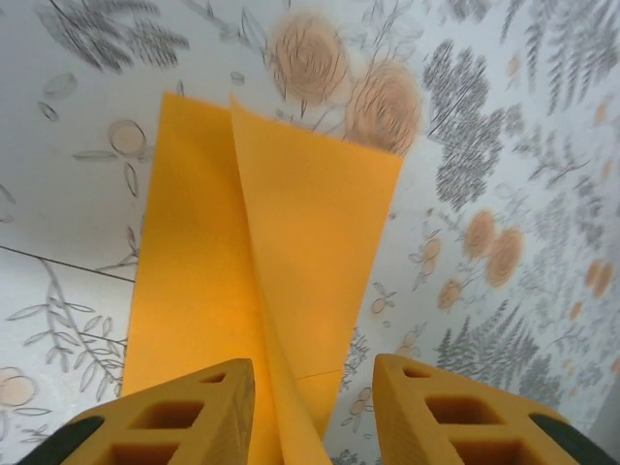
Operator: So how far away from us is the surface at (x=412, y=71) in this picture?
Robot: 6.1 in
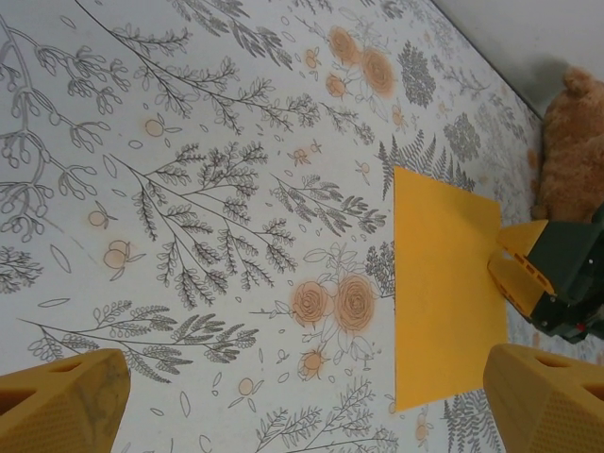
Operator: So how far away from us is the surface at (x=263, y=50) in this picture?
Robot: 9.5 in
